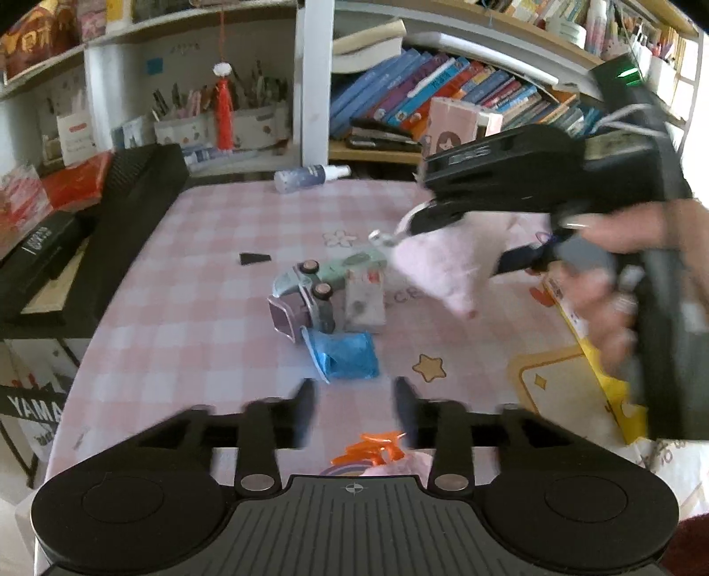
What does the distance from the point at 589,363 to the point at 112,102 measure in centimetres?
84.6

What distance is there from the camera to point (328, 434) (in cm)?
19.8

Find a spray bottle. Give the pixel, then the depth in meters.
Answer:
(310, 176), 0.445 meters

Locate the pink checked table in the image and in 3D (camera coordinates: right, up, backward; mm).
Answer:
(199,266), at (-161, 41, -313)

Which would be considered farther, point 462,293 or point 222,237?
point 222,237

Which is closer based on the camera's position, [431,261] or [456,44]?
[431,261]

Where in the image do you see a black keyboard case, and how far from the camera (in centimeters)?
(111,231), 30.1 centimeters

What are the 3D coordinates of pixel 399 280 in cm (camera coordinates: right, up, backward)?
(4.1, 2.5, -31.7)

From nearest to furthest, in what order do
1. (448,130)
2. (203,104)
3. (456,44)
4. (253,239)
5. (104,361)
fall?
(104,361)
(448,130)
(253,239)
(456,44)
(203,104)

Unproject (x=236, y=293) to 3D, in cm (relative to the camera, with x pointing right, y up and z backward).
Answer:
(-10.8, 1.2, -28.7)

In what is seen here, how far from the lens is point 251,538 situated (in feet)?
0.145

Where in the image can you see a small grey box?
[366, 301]

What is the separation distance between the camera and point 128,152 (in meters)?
0.407

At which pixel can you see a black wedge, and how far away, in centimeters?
(255, 258), 32.3 centimeters

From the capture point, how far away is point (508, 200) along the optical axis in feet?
0.511

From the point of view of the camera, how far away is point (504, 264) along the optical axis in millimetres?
238

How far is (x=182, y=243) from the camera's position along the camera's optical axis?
13.47 inches

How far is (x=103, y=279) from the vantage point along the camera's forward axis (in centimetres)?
26.7

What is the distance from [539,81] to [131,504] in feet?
2.495

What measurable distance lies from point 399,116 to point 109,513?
2.016ft

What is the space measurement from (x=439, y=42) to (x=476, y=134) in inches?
10.56

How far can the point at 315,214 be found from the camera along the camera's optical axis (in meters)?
0.402

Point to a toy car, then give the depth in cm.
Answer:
(310, 288), 23.8 cm
